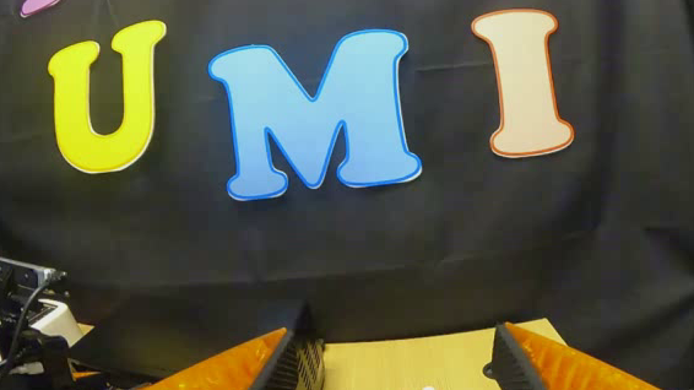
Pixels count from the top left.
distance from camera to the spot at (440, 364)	59 cm
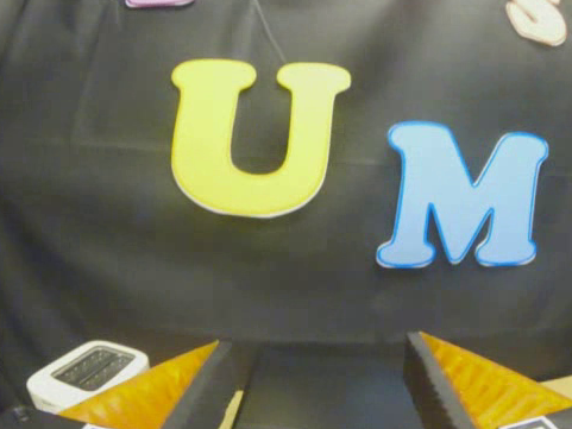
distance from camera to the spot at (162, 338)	75 cm
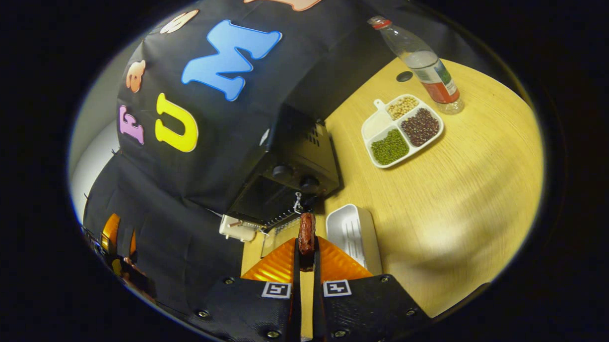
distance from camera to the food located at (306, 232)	12 cm
